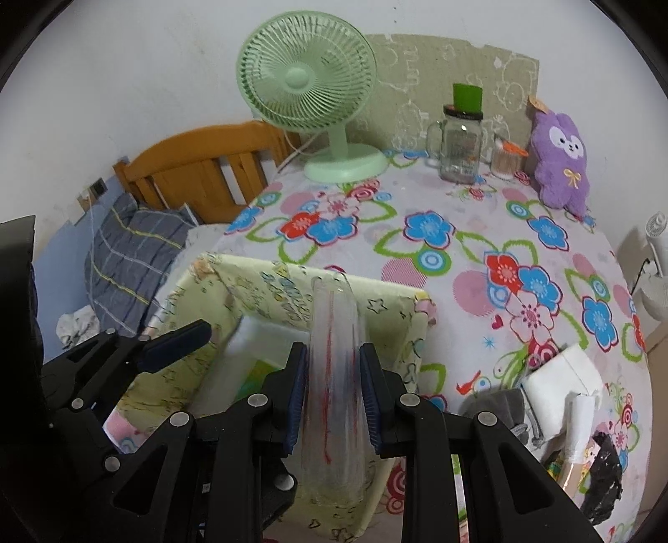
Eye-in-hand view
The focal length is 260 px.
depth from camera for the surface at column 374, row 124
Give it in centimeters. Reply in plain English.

The surface at column 374, row 124 lies at roughly 49.7 cm from the camera.

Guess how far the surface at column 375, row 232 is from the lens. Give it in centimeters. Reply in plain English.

Looking through the camera, the surface at column 375, row 232 is about 34.5 cm away.

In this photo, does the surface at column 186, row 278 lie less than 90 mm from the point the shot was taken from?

no

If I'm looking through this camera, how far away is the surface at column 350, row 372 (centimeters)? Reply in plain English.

The camera is separated from the surface at column 350, row 372 by 10.7 cm.

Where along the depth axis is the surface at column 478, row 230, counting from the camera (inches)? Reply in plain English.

From the lens, the surface at column 478, row 230 is about 12.6 in away.

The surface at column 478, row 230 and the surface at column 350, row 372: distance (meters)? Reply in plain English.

The estimated distance from the surface at column 350, row 372 to the surface at column 478, row 230 is 0.315 m.

